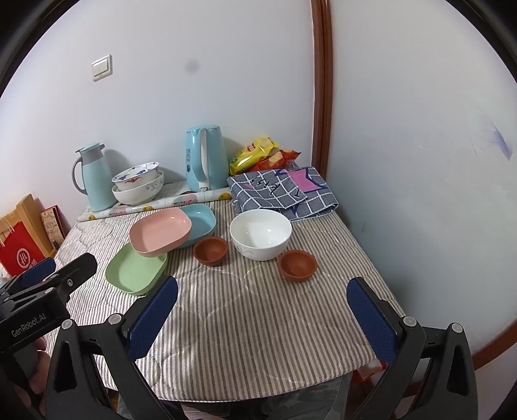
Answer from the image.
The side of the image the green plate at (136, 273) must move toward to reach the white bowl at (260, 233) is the right.
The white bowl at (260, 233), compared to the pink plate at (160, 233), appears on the right side in the image.
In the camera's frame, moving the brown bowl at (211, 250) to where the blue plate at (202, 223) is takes 4.4 cm left, 5.7 cm up and 8.1 cm forward.
